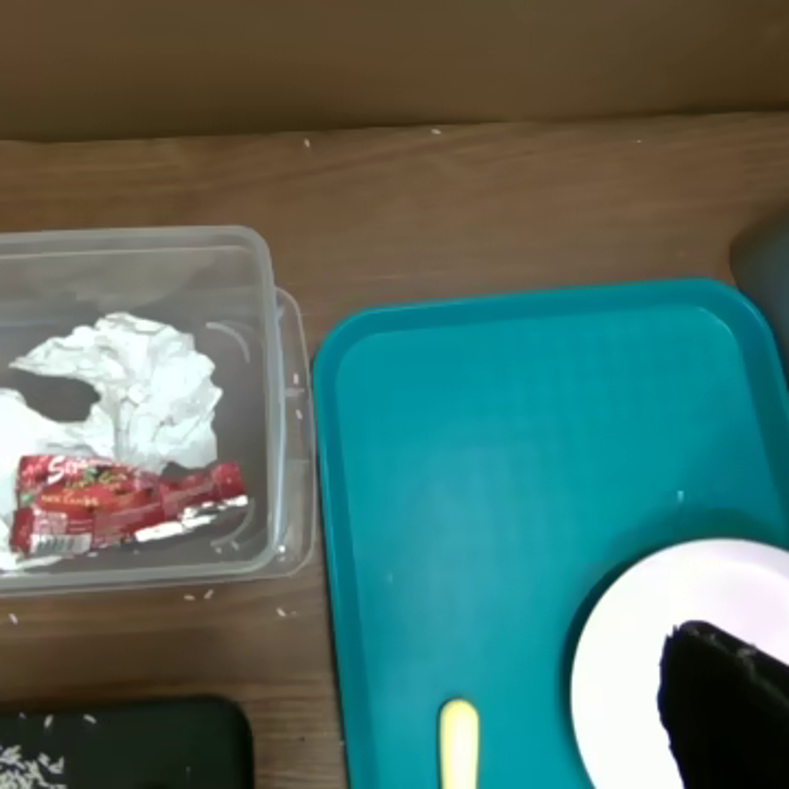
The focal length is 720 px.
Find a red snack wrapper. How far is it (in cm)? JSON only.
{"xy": [95, 505], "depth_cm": 42.1}
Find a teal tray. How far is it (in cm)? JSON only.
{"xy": [557, 430], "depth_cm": 46.3}
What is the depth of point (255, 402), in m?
0.465
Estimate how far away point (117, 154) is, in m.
0.517
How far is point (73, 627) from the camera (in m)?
0.434
